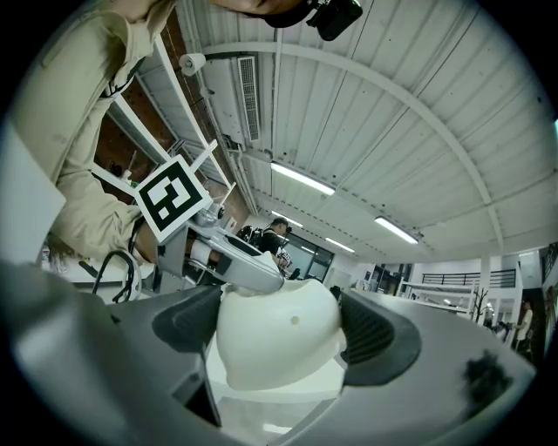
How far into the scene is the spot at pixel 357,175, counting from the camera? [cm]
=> approximately 201.9 centimetres
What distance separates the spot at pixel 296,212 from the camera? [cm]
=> approximately 447.3 centimetres
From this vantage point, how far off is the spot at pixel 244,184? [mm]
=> approximately 3518 millimetres
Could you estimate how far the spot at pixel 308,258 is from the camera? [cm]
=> approximately 550.3 centimetres
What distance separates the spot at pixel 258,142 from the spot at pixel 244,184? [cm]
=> approximately 139.5 centimetres
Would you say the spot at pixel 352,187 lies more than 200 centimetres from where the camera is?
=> yes
